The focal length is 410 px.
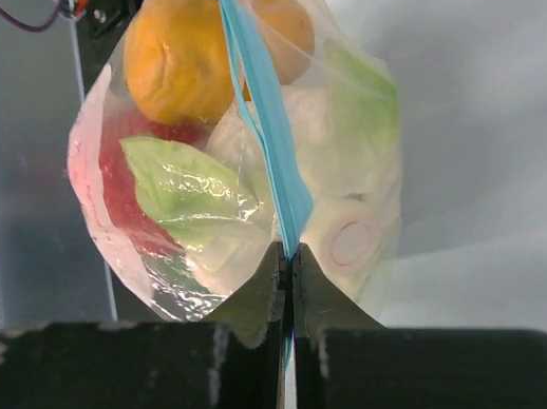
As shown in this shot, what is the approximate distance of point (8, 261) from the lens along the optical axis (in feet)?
2.13

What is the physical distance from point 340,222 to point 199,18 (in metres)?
0.11

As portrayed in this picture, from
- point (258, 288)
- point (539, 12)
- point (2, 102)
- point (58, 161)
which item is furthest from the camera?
point (2, 102)

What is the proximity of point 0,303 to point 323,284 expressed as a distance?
0.73 metres

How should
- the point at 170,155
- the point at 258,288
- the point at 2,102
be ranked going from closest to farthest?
the point at 258,288 → the point at 170,155 → the point at 2,102

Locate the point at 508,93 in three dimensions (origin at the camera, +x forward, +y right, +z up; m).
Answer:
(0.238, 0.140, 0.067)

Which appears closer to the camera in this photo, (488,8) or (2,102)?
(488,8)

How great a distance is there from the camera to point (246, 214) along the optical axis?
15.8 cm

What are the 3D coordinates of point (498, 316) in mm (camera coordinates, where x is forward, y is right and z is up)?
(240, 135, -67)

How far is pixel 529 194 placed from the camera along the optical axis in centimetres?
23.2

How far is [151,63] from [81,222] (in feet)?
1.32

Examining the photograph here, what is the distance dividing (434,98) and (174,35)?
0.563 feet

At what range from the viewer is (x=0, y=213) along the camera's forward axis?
0.67 meters

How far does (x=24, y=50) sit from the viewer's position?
61.8 centimetres

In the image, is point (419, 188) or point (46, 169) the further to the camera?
point (46, 169)

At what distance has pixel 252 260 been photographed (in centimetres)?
15.9

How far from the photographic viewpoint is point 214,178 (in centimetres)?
16.1

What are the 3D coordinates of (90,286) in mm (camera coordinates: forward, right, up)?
(512, -222, -99)

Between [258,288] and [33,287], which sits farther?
[33,287]

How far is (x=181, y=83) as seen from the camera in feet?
0.58

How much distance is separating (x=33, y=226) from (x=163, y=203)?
52.7 cm

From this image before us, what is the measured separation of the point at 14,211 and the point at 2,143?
112 millimetres

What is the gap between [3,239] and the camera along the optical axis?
662 millimetres
